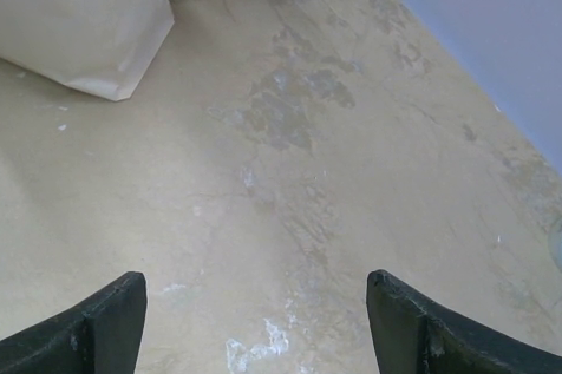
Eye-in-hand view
Input: What's the left-right separation from the fingertips to the bag @ (x=74, y=11)?
[A] 14 centimeters left
[B] 14 centimeters right
Output: A
Input: The bag @ (x=74, y=11): how far in front of the fingers, along the direction the hand points?
[A] 13 centimeters
[B] 27 centimeters
Output: B
